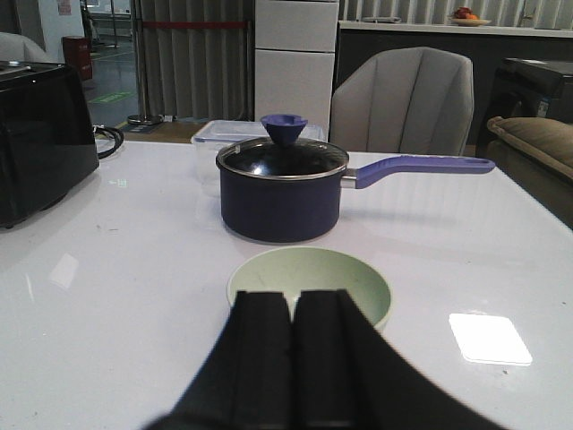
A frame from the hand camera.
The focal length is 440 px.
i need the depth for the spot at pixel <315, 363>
8 cm
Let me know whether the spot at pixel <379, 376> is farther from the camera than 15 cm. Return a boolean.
False
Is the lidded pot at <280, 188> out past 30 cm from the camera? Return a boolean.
True
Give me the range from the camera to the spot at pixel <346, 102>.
123 cm
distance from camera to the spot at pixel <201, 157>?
70 cm
